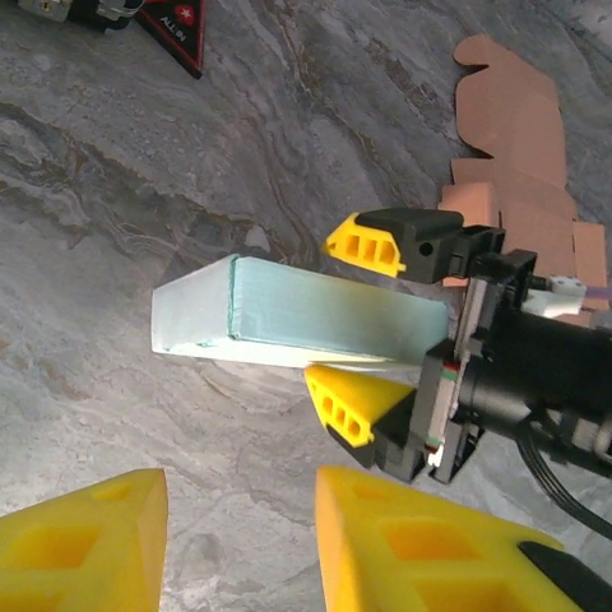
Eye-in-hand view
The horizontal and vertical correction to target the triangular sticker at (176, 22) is 0.044 m to the left and 0.101 m up.
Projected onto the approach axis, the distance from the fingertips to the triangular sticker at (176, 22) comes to 0.329 m.
